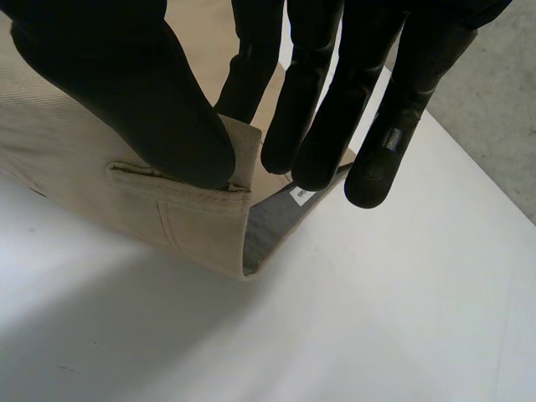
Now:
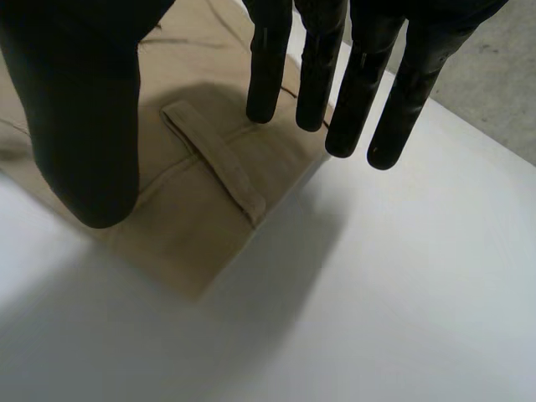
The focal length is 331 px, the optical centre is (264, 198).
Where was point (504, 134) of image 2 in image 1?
[533, 209]
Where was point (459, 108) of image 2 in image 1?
[498, 176]
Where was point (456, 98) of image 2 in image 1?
[498, 167]
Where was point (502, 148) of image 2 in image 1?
[527, 221]
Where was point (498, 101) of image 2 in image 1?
[535, 180]
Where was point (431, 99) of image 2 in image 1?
[475, 162]
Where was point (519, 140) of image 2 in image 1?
out of view
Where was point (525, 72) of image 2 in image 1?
out of view
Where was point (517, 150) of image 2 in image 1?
out of view
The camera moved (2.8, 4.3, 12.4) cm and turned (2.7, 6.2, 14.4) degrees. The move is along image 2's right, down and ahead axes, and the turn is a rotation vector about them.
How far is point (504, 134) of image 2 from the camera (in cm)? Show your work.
Same point in image 1: (533, 209)
Lens distortion: small
Corrected for the turn = (533, 209) rotated by (-2.7, -6.2, -14.4) degrees = (475, 165)
Parallax in y = 165 − 134 = 31 px
Pixels from centre = 165 − 198 = -33 px
Depth = (focal length × move down − pixels from centre × move ahead) / parallax = (331 × 4.3 − (-33) × 12.4) / 31 = (1423.3 − (-409.2)) / 31 = 1832.5 / 31 = 59.1 cm
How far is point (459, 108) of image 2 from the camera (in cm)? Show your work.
Same point in image 1: (498, 176)
Lens distortion: small
Corrected for the turn = (498, 176) rotated by (-2.7, -6.2, -14.4) degrees = (437, 143)
Parallax in y = 143 − 108 = 35 px
Pixels from centre = 143 − 198 = -55 px
Depth = (focal length × move down − pixels from centre × move ahead) / parallax = (331 × 4.3 − (-55) × 12.4) / 35 = (1423.3 − (-682)) / 35 = 2105.3 / 35 = 60.2 cm
